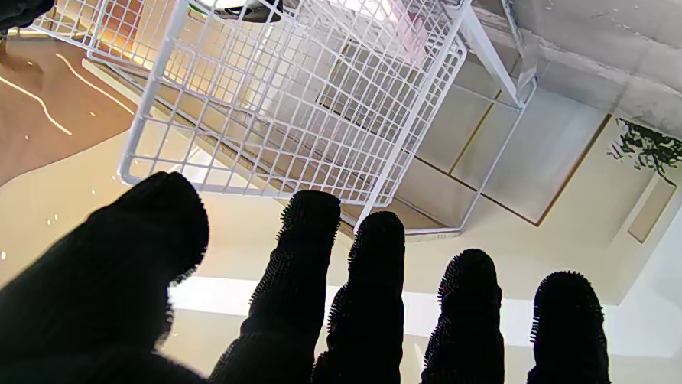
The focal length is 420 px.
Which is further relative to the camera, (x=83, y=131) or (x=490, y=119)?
(x=83, y=131)

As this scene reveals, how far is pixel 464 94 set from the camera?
19.54 inches

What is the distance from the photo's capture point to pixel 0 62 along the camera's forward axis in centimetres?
112.5

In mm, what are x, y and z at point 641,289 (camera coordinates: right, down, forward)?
(304, 98, 408)

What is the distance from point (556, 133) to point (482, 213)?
115 mm

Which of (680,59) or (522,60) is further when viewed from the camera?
(522,60)

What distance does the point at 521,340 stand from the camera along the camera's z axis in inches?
17.19

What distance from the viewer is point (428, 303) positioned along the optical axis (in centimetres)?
48.1

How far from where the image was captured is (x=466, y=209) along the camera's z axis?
47.4cm

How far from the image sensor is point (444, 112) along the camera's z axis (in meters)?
0.50

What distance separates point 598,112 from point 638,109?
89 mm

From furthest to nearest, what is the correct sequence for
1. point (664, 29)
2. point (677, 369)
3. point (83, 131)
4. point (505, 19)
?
point (83, 131) > point (677, 369) > point (505, 19) > point (664, 29)

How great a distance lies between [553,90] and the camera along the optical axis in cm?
42.2

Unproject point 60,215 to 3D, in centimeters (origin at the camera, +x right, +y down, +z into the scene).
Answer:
(-62.8, 5.3, 94.1)

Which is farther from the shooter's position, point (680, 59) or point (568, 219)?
point (568, 219)

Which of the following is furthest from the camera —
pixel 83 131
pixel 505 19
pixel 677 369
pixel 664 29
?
pixel 83 131

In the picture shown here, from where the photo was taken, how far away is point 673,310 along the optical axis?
401mm

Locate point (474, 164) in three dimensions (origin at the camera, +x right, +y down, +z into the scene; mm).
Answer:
(153, -31, 479)

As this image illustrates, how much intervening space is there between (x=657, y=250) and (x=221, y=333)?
567 mm

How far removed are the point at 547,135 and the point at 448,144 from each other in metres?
0.11

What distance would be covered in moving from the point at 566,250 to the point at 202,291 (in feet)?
1.69

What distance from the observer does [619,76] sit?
30.3 cm

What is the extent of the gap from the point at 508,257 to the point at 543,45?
227 mm
